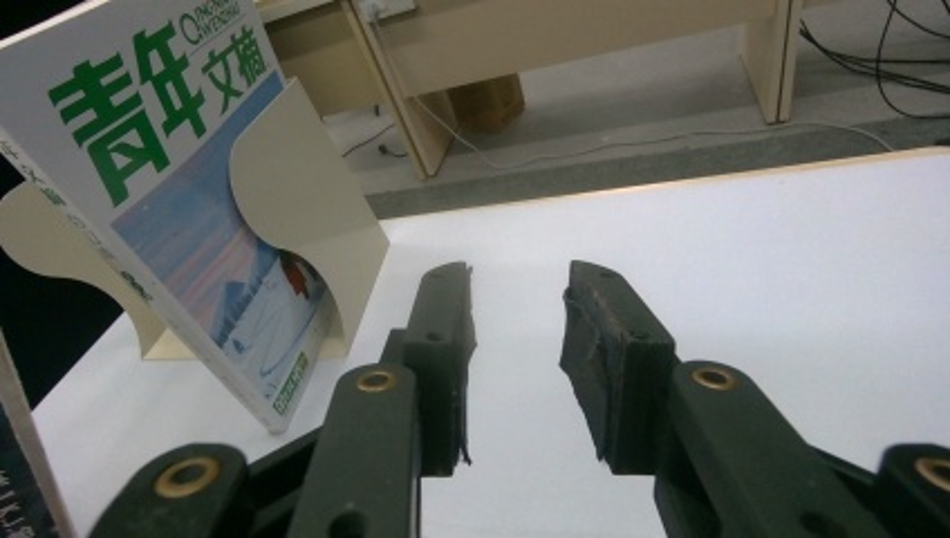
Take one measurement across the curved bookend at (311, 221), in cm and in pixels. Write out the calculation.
Real size ~ 16.4 cm
Opposite edges: (255, 120), (362, 310)
Size in pixels = sqrt((362 - 255)**2 + (310 - 120)**2) = 218 px
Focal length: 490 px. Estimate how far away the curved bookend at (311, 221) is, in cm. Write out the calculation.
Depth = focal length * real size / size in pixels = 490 * 16.4 / 218 = 36.9 cm
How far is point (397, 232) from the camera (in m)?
0.481
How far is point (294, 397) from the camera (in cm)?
35.3
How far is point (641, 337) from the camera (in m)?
0.075
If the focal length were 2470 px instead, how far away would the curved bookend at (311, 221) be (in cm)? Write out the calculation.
Depth = focal length * real size / size in pixels = 2470 * 16.4 / 218 = 185.8 cm
